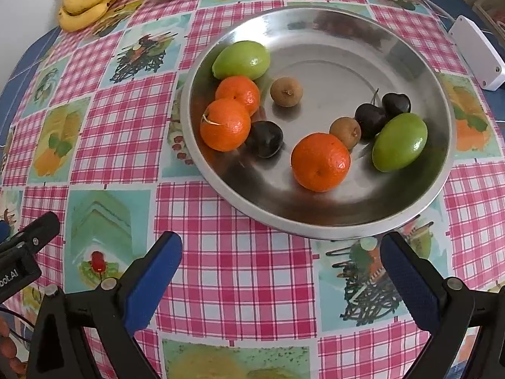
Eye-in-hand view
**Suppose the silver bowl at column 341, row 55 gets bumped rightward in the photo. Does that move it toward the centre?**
no

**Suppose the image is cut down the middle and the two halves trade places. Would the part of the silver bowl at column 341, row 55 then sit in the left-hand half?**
yes

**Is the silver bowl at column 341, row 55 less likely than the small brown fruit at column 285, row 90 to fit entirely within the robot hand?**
yes

